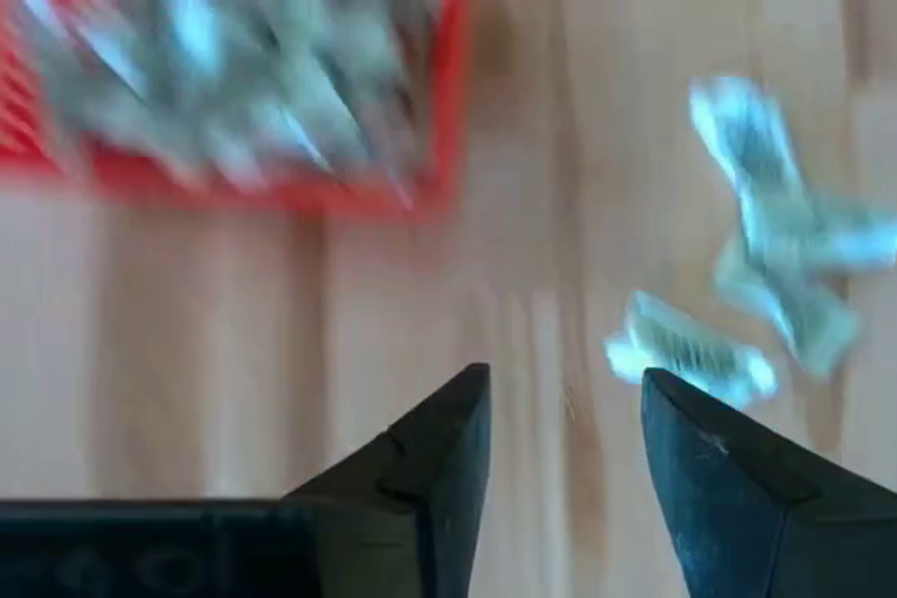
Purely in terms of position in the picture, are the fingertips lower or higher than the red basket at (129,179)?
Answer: In the picture, the fingertips appear lower than the red basket at (129,179).
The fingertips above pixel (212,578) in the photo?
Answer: Yes.
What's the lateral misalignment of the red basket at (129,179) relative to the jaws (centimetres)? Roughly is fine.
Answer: About 13 centimetres left, I think.
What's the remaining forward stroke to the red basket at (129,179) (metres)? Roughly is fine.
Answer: Approx. 0.07 metres.
